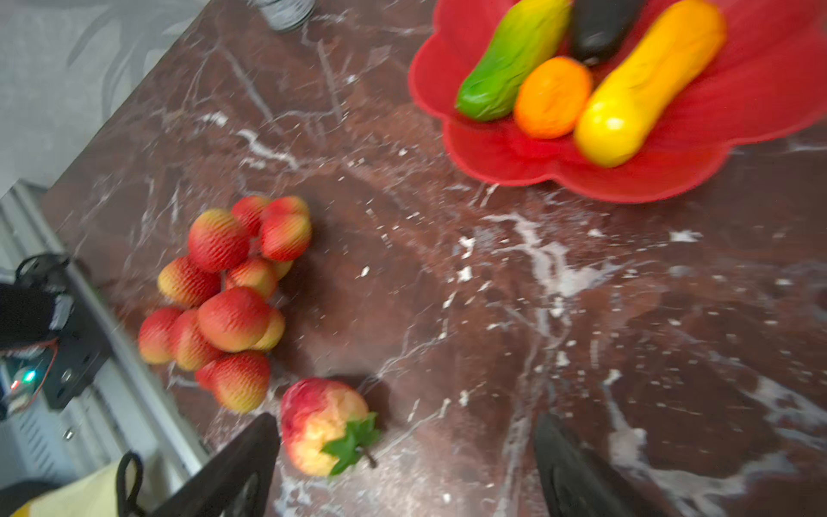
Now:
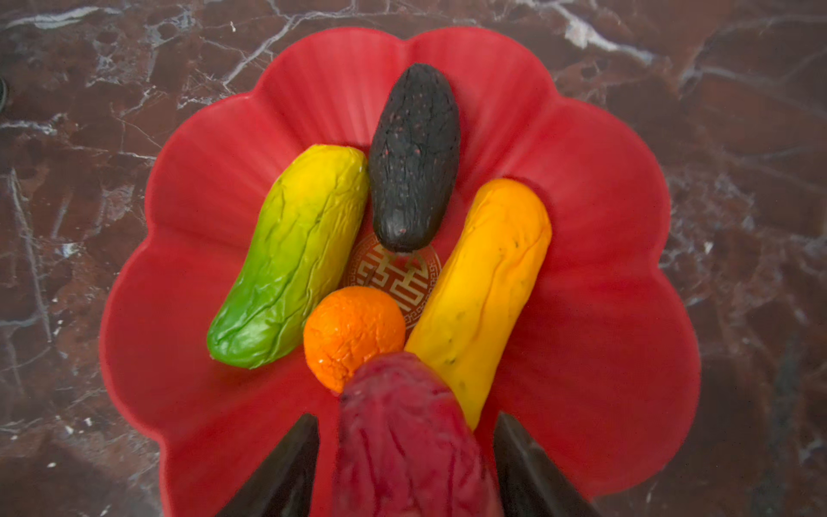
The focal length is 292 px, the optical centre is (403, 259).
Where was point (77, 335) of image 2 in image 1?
[355, 120]
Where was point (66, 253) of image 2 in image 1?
[350, 80]
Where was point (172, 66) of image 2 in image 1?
out of view
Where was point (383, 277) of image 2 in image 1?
hidden
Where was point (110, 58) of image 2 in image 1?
out of view
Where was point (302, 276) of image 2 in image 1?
[525, 56]
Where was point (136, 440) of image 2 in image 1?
[388, 171]
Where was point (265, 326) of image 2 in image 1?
[498, 81]
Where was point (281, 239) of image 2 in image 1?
[515, 33]
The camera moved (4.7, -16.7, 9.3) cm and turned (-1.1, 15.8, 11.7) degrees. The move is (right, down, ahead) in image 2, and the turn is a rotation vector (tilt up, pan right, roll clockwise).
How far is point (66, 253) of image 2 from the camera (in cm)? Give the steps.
Match in image 1: (350, 80)
Lens distortion: small, but non-square pixels can throw off triangulation
Depth by eye ~ 20.0 cm
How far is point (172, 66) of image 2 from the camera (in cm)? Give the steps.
Match in image 1: out of view, so can't triangulate
Depth by eye ~ 24.0 cm
